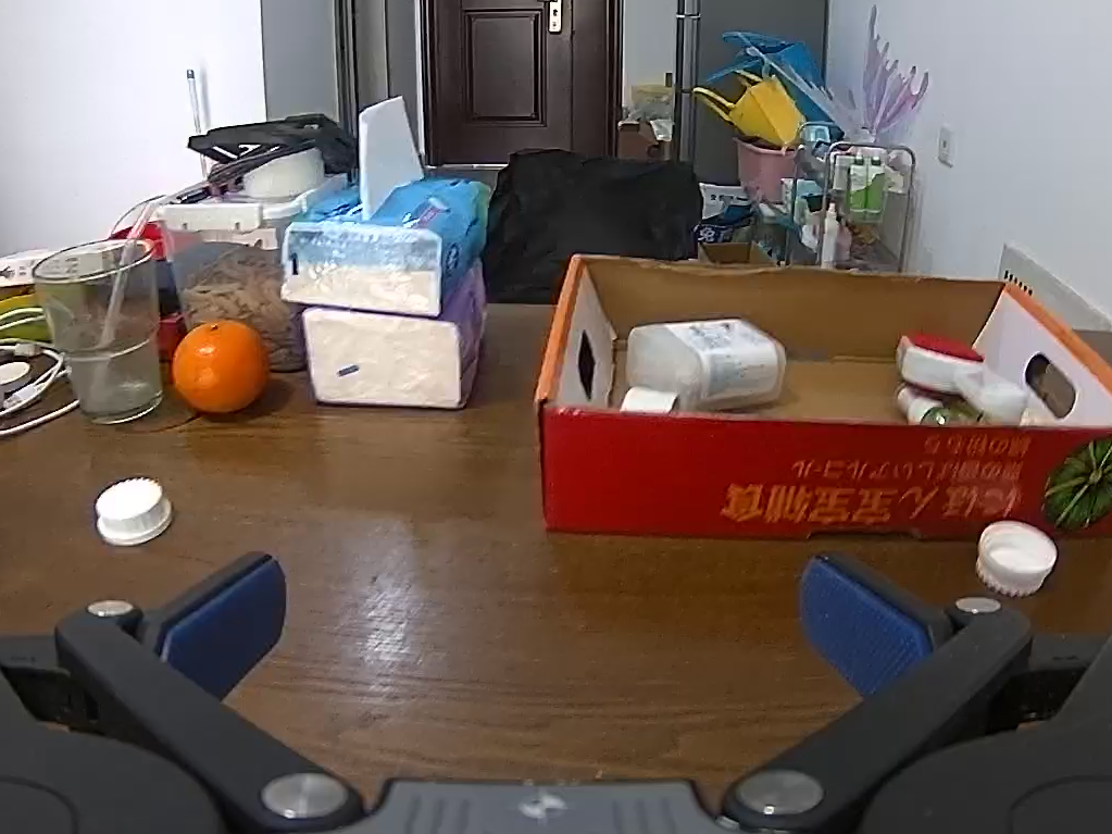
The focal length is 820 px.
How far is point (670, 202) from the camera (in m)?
1.758
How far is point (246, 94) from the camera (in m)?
2.616
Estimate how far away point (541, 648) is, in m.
0.328
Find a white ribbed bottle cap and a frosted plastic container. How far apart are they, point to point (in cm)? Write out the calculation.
White ribbed bottle cap: at (136, 509), depth ≈ 38.4 cm
Frosted plastic container: at (703, 362), depth ≈ 48.8 cm
Offset across the image ≈ 32.0 cm
Depth offset = 48.8 - 38.4 = 10.4 cm
Total distance = √(offset across the image² + depth offset²) = √(32.0² + 10.4²) = 33.6 cm
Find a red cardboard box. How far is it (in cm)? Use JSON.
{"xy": [831, 456], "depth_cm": 36.5}
